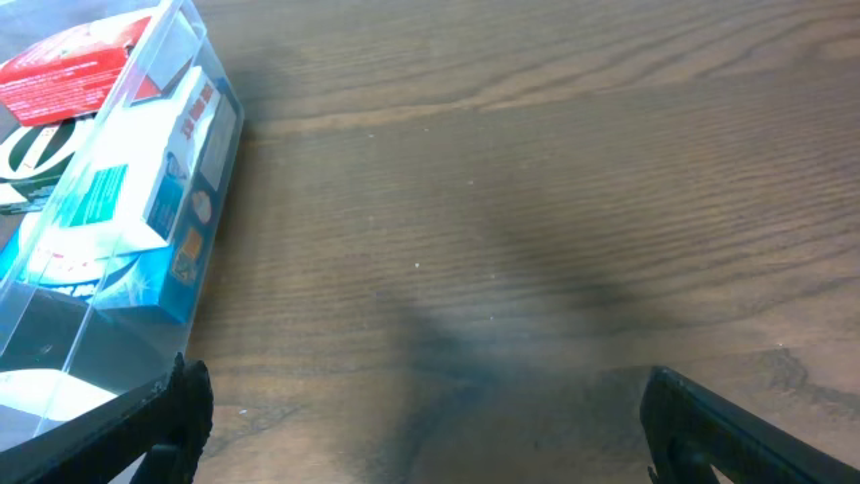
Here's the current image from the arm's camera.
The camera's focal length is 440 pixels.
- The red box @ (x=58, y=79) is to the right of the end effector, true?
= nope
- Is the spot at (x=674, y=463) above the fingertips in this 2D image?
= nope
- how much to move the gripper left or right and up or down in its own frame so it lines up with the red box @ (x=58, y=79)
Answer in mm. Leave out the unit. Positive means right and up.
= (-195, 53)
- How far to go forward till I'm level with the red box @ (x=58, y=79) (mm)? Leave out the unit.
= 169
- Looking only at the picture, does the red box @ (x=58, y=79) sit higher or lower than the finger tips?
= higher
